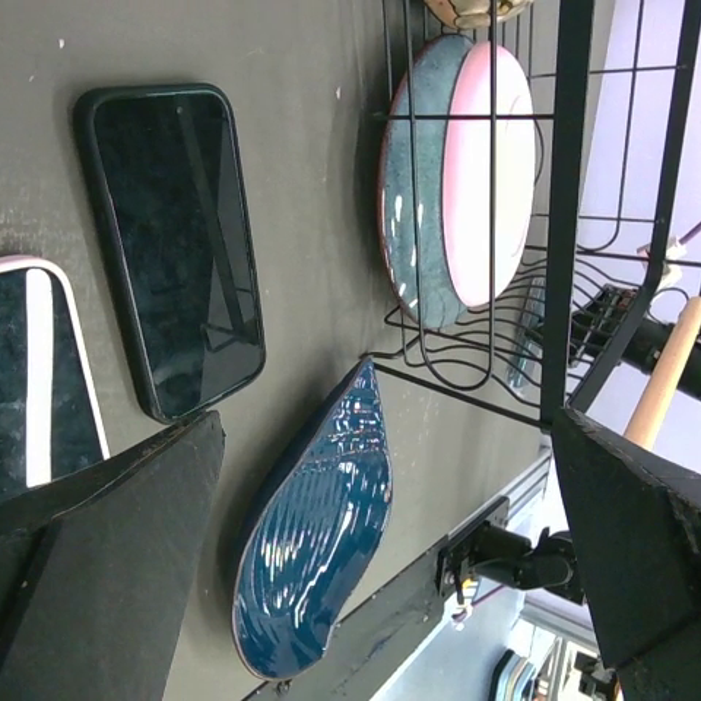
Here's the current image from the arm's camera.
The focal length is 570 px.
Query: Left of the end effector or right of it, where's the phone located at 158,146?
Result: left
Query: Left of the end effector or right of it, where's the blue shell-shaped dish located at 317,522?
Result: left
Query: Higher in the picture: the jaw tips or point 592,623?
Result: the jaw tips
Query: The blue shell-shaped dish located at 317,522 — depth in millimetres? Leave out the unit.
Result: 380
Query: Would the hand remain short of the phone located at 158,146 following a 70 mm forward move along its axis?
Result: yes
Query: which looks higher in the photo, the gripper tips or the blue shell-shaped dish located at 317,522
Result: the gripper tips
